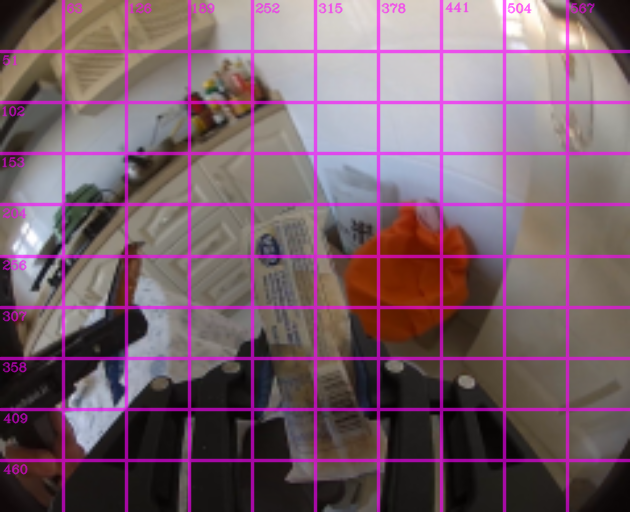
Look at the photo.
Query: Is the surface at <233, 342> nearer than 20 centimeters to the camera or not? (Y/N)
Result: N
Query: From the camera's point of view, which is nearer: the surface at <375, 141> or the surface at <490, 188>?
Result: The surface at <490, 188>
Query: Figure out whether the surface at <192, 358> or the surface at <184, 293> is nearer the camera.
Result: The surface at <192, 358>
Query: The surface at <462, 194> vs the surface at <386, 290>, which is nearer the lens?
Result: The surface at <462, 194>
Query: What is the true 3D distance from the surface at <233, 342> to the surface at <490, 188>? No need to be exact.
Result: 63 centimeters
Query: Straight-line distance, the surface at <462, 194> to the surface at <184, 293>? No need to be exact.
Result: 111 centimeters
